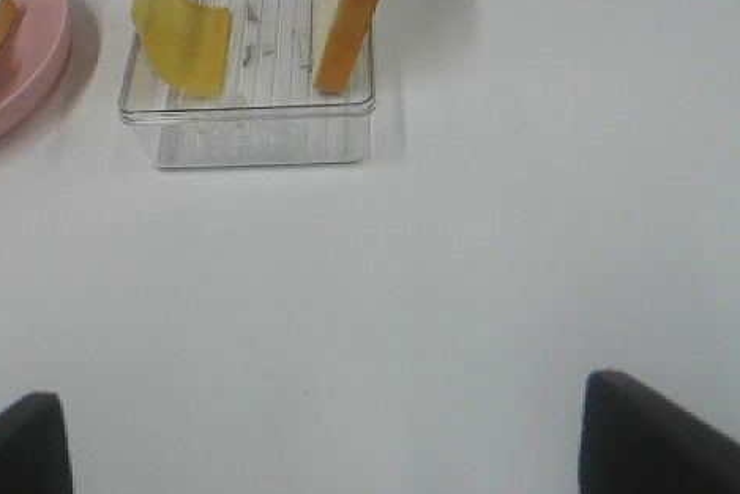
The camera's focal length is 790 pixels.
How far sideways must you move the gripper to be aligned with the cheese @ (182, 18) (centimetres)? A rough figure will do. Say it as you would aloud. Left: seven centimetres.
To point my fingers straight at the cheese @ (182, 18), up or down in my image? Up.
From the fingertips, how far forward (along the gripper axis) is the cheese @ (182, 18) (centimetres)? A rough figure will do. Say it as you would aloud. Forty-one centimetres.
